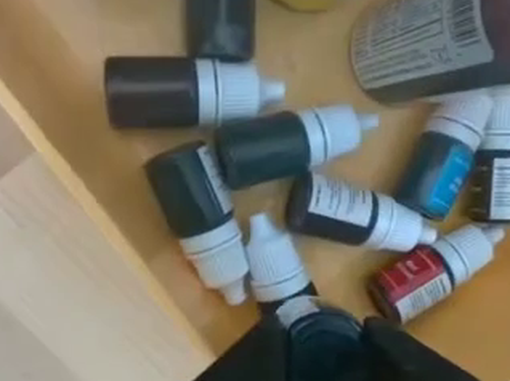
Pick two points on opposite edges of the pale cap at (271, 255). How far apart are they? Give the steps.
Real span ≈ 1.4 cm
Edges: (249, 263), (295, 248)
Apparent span = sqrt((295 - 249)^2 + (263 - 248)^2) = 48 px
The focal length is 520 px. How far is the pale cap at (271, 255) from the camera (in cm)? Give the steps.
Distance from the camera = focal length * real span / apparent span = 520 * 1.4 / 48 = 15.2 cm
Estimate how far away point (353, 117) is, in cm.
15.3
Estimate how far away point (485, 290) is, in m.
0.170
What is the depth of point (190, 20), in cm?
14.5
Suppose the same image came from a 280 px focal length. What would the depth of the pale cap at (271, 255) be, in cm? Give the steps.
Distance from the camera = focal length * real span / apparent span = 280 * 1.4 / 48 = 8.2 cm
